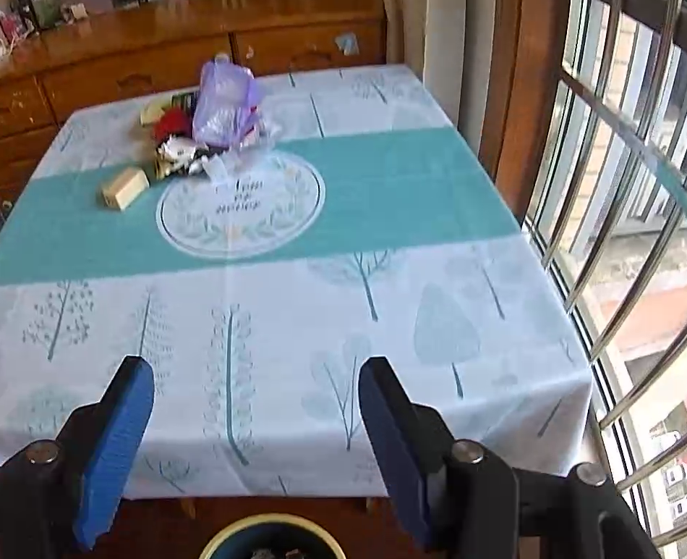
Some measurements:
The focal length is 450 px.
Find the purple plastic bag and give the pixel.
(227, 105)

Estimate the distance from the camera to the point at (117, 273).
45.4 cm

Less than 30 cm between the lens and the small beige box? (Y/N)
N

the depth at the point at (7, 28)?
98.7 cm

